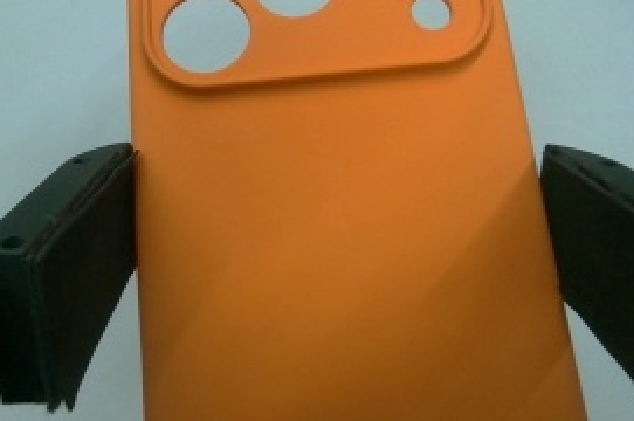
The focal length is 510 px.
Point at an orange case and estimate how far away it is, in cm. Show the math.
Location: (352, 300)
Edges: (139, 165), (530, 144)
Size in the image = √((530 - 139)² + (165 - 144)²) = 392 px
True size ≈ 6.7 cm
Distance from the camera = focal length × true size / size in the image = 510 × 6.7 / 392 = 8.7 cm
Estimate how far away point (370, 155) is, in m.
0.086
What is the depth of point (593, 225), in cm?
7.4
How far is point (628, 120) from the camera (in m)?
0.207
